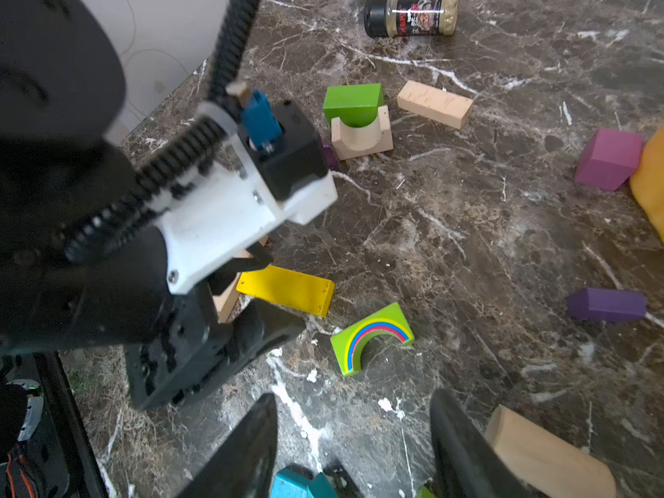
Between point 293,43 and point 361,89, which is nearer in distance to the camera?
point 361,89

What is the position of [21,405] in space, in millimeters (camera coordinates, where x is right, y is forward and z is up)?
(-293, 289, -138)

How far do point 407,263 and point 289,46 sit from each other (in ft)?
1.143

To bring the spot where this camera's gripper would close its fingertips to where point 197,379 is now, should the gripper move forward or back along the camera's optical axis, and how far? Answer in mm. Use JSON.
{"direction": "forward", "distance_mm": 52}

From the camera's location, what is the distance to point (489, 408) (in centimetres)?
19.1

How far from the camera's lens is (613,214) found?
0.207m

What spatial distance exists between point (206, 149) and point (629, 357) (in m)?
0.277

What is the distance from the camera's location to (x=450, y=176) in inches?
10.27

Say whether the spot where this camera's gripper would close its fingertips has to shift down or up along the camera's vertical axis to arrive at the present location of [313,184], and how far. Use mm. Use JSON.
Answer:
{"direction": "up", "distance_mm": 79}

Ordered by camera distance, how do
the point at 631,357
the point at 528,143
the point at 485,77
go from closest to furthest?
the point at 631,357 < the point at 528,143 < the point at 485,77

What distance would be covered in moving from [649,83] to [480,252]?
0.717 ft

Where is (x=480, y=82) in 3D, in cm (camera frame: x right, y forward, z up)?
(16.0, 28.7, 16.6)

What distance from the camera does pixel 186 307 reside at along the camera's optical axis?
0.441 ft

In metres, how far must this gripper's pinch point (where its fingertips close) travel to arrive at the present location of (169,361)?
0.092

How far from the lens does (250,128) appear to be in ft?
0.376

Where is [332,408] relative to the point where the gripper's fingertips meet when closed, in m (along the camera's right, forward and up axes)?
(-0.007, 0.129, -0.069)

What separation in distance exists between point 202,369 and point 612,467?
24.9 cm

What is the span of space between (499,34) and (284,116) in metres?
0.323

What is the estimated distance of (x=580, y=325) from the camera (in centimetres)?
19.0

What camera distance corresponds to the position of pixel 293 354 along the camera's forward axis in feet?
0.817

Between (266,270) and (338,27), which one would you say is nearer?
(266,270)

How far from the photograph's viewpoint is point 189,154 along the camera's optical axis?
99mm

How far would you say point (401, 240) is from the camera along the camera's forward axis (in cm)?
25.4

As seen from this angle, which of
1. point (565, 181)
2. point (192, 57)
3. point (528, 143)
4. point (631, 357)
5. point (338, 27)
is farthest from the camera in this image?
point (192, 57)

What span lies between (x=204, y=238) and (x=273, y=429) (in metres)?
0.081

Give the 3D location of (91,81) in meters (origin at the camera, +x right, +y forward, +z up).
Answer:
(-0.054, 0.066, 0.035)

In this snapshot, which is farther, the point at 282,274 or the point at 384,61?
the point at 384,61
